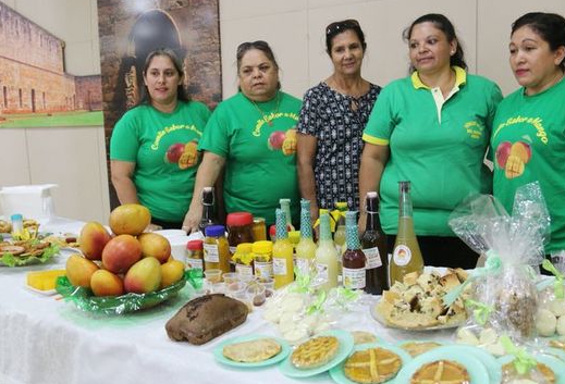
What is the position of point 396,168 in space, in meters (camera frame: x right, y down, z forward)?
(0.44, -0.09, 2.13)

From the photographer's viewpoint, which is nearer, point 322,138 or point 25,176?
point 322,138

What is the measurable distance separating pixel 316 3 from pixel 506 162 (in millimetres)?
1609

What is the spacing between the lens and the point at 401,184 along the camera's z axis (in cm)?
132

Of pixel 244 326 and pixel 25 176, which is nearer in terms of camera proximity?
pixel 244 326

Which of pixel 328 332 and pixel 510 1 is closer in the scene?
pixel 328 332

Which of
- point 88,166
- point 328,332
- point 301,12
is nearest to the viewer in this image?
point 328,332

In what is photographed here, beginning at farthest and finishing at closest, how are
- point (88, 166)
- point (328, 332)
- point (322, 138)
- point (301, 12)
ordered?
point (88, 166), point (301, 12), point (322, 138), point (328, 332)

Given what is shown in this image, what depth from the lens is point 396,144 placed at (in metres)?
2.10

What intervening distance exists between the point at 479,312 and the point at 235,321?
0.51 meters

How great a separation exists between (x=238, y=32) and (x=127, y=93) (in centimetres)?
96

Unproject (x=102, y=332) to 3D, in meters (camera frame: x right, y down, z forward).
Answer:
(-0.40, 0.31, 1.24)

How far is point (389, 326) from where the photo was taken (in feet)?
3.75

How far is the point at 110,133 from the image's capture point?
12.9ft

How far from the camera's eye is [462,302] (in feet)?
3.78

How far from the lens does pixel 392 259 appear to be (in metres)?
1.37

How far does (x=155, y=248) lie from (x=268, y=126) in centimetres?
119

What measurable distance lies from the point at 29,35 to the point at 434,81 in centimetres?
351

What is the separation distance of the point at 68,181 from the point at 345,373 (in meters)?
3.87

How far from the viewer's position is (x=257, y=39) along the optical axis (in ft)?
10.7

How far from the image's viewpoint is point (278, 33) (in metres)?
3.23

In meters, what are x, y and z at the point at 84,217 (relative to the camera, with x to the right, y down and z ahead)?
(-1.57, 0.20, 4.37)

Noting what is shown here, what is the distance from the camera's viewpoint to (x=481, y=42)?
267 cm
